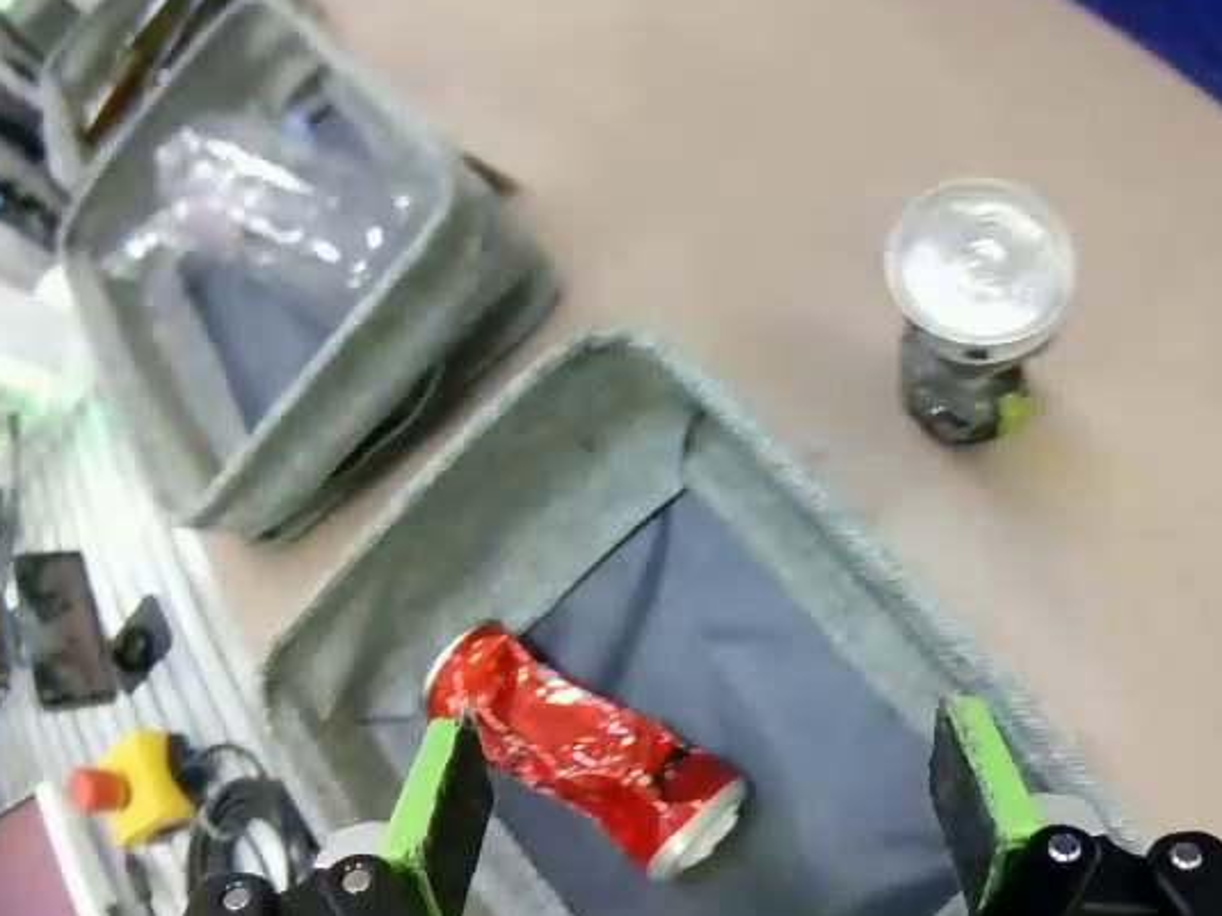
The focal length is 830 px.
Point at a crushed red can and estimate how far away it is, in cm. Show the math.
Position in the image: (581, 745)
Endpoints: (552, 797), (612, 699)
Apparent span = sqrt((612 - 552)^2 + (797 - 699)^2) = 115 px
Physical span ≈ 4.4 cm
Depth = focal length * physical span / apparent span = 830 * 4.4 / 115 = 31.8 cm
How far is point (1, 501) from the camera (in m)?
0.679
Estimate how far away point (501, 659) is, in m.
0.314
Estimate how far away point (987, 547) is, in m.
0.325
